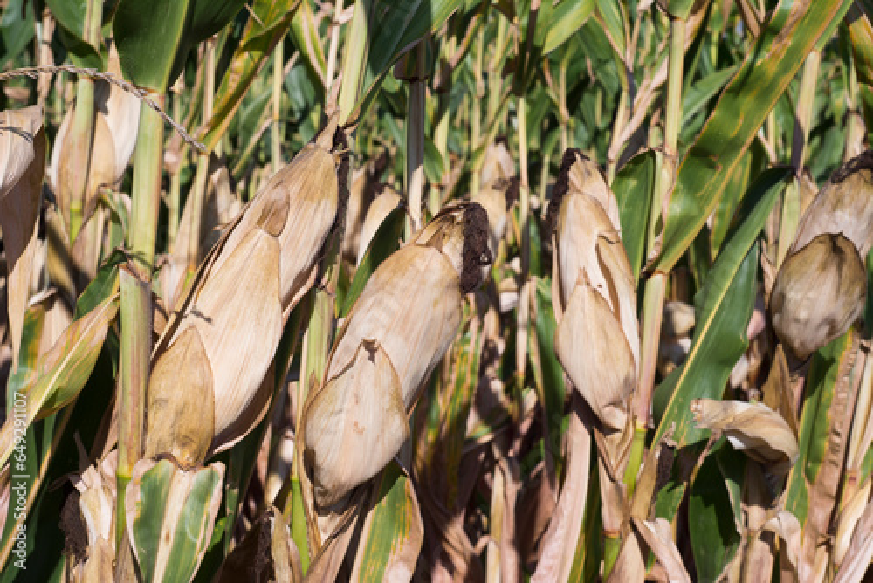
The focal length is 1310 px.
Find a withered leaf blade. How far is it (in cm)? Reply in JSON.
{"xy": [596, 356], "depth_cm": 89.0}
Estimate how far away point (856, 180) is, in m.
0.974
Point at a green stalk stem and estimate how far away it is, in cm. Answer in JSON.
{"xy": [659, 281], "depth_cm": 93.5}
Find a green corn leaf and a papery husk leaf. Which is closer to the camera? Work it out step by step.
Green corn leaf: pixel (716, 332), depth ≈ 100.2 cm
Papery husk leaf: pixel (238, 327), depth ≈ 75.1 cm
Depths: 75.1 < 100.2
Answer: papery husk leaf
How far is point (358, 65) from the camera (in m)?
0.809
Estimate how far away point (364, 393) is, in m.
0.766
